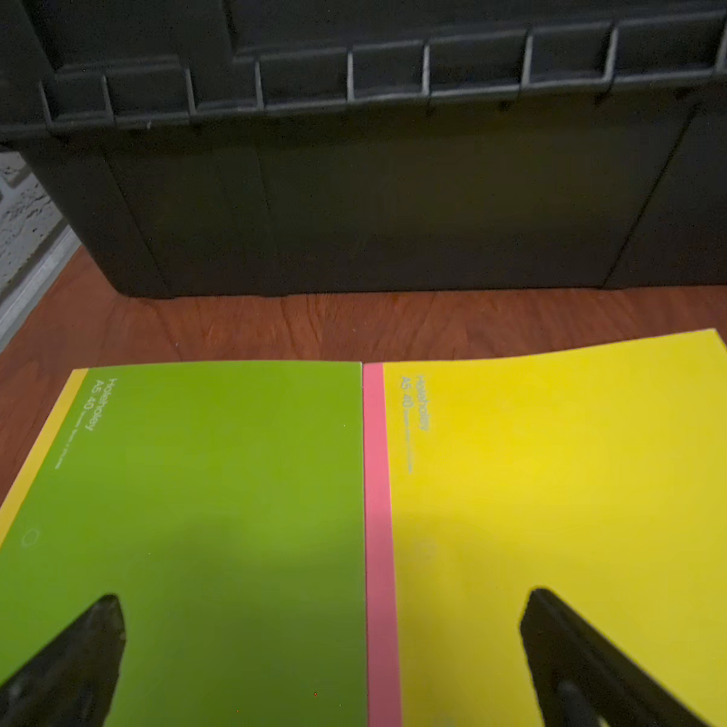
Prompt: Is the gripper going to be short of the yellow notebook at (x=606, y=491) even after moving 12 cm in the direction it points?
Response: no

Prompt: Check whether the green notebook at (x=199, y=503) lies right of the TCP.
Response: no

Prompt: In the wrist view, how should the gripper be shifted to sit in line with the black toolbox at (x=418, y=157)?
Response: The horizontal and vertical correction to target the black toolbox at (x=418, y=157) is 3.5 cm to the right and 8.6 cm up.

Prompt: In the direction the gripper is pointing, how far off is the green notebook at (x=199, y=503)?
Response: Along the tool axis, the green notebook at (x=199, y=503) sits beyond the tool tip by 6.0 cm.

Prompt: How deep is the black toolbox at (x=418, y=157) relative to the fingertips, in the gripper's pointing direction?
Response: Counting only the direction the gripper points, the black toolbox at (x=418, y=157) is ahead of the jaw tips by 11.9 cm.

Prompt: Need the left-right offset of the yellow notebook at (x=606, y=491) wrt the fingertips.
Response: With respect to the gripper tips, the lateral displacement of the yellow notebook at (x=606, y=491) is 10.0 cm to the right.

